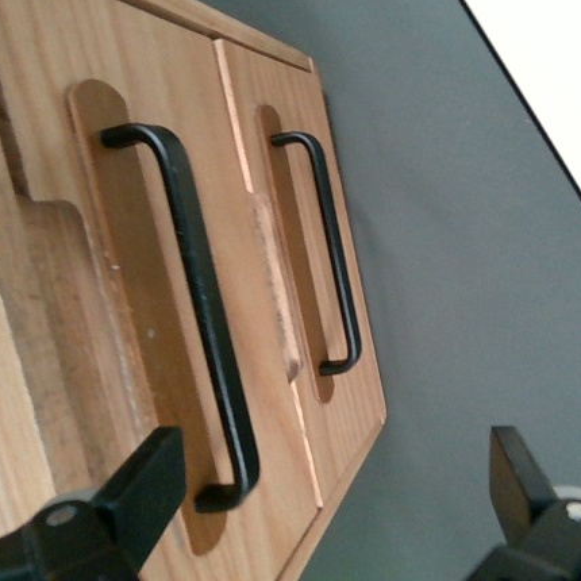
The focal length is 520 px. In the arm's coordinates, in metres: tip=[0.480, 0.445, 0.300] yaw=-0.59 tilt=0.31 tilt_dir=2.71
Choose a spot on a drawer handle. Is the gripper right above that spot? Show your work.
Drawer handle: pixel (218, 496)
Going straight down, the gripper lands at: (465, 255)
Offset right in the image ≈ -0.071 m
Offset up in the image ≈ -0.062 m
Image right, in the arm's axes = (cos(yaw), sin(yaw)) = (cos(-0.59), sin(-0.59)) = (0.831, -0.556)
Image up, in the arm's axes = (-sin(yaw), cos(yaw)) = (0.556, 0.831)
Move = offset right · image right + offset up · image up = -0.071 · (0.831, -0.556) + (-0.062) · (0.556, 0.831) = (-0.093, -0.012) m
Goal = tip + move = (0.480, 0.445) + (-0.093, -0.012) = (0.387, 0.433) m
Distance to move = √((-0.093)² + (-0.012)²) = 0.094 m
Lined up (within 0.02 m)? 0.094 ≥ 0.02, so no
